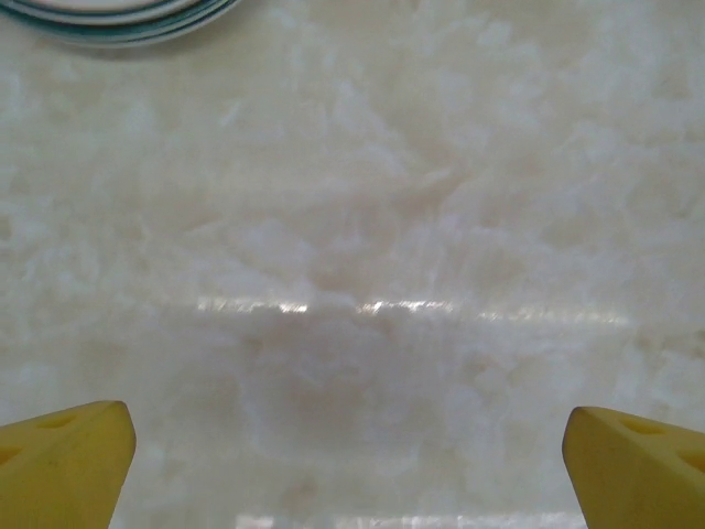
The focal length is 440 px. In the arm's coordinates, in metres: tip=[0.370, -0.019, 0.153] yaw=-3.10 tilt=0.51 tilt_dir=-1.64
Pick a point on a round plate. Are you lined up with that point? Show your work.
Round plate: at (96, 19)
Spot straight below the gripper: (331, 345)
Offset right in the image ≈ -0.111 m
Offset up in the image ≈ 0.153 m
Image right, in the arm's axes = (cos(yaw), sin(yaw)) = (cos(-3.10), sin(-3.10)) = (-0.999, -0.042)
Image up, in the arm's axes = (-sin(yaw), cos(yaw)) = (0.042, -0.999)
Move = offset right × image right + offset up × image up = -0.111 × (-0.999, -0.042) + 0.153 × (0.042, -0.999) = (0.117, -0.148) m
Goal = tip + move = (0.370, -0.019) + (0.117, -0.148) = (0.487, -0.167) m
Distance to move = √(0.117² + (-0.148)²) = 0.189 m
Lined up (within 0.02 m)? 0.189 ≥ 0.02, so no
